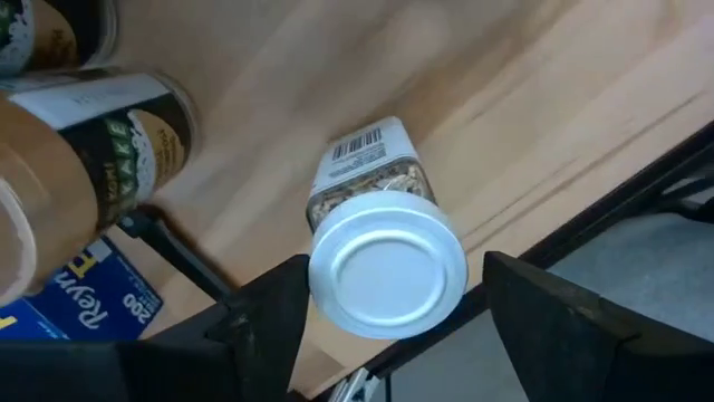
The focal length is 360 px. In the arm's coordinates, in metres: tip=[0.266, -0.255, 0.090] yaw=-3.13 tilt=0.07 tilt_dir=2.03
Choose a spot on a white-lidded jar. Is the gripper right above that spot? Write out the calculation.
White-lidded jar: at (387, 261)
Where the gripper would land: (392, 267)
Error right in the picture: about -0.003 m
Error up in the picture: about 0.007 m
Picture right, in the arm's axes = (cos(yaw), sin(yaw)) = (cos(-3.13), sin(-3.13)) = (-1.000, -0.012)
Picture up, in the arm's axes = (-sin(yaw), cos(yaw)) = (0.012, -1.000)
Move = error right * picture right + error up * picture up = -0.003 * (-1.000, -0.012) + 0.007 * (0.012, -1.000) = (0.003, -0.007) m
New position = tip + move = (0.266, -0.255) + (0.003, -0.007) = (0.269, -0.262) m
Length of the move = sqrt(0.003^2 + (-0.007)^2) = 0.008 m
Lined up (within 0.02 m)? 0.008 < 0.02, so yes
